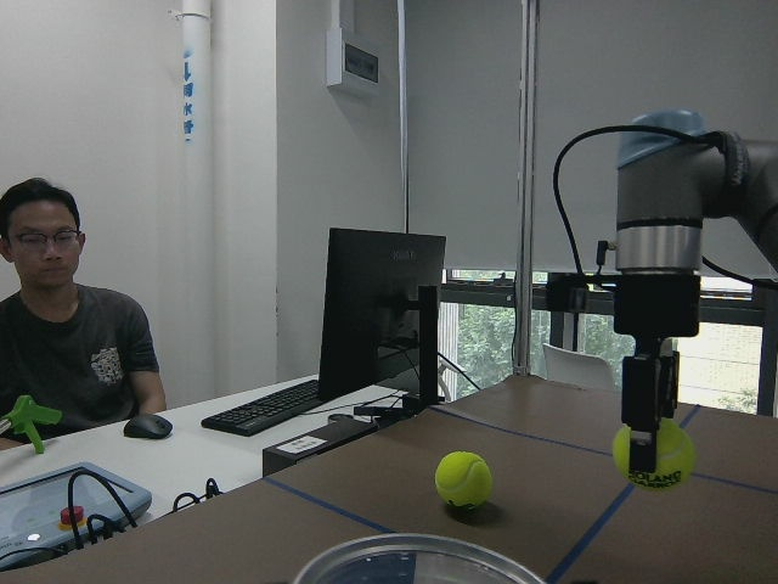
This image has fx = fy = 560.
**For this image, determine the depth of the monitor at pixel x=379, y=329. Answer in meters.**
I'd say 1.182 meters.

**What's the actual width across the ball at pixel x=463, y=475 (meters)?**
0.067 meters, roughly.

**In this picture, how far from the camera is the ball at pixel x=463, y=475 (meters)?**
0.662 meters or so.

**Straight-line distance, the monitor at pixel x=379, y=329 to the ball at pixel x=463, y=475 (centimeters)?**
Estimated: 54.9 centimeters.

